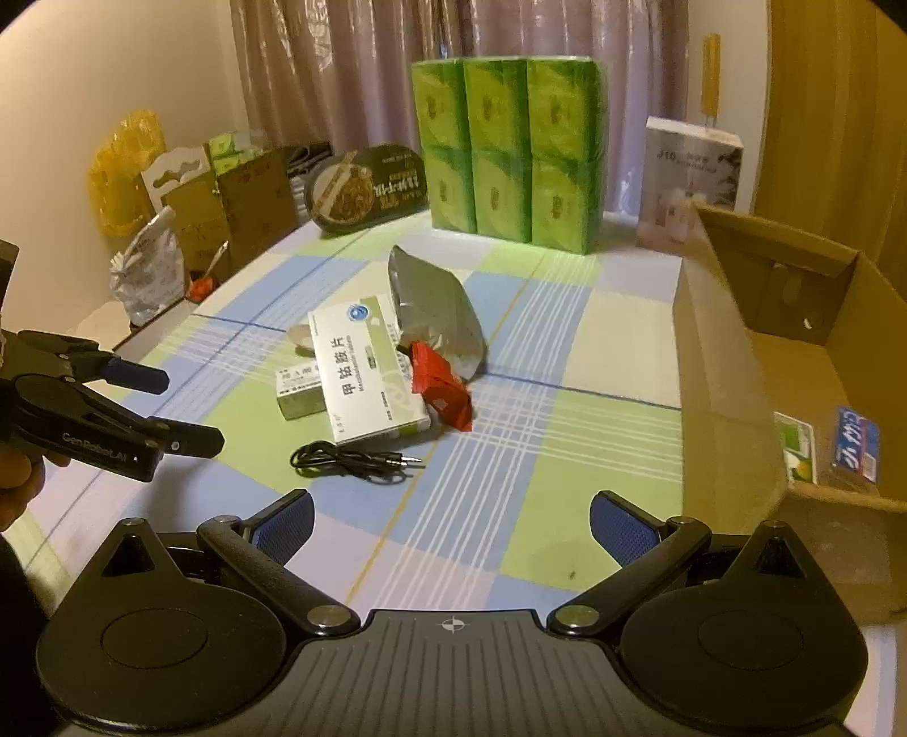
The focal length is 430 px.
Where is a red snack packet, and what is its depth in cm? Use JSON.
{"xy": [442, 390], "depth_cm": 30.7}
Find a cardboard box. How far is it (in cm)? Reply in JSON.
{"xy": [785, 321], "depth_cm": 35.5}
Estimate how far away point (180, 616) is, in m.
0.046
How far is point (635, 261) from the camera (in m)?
0.506
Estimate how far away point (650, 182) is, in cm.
46.8
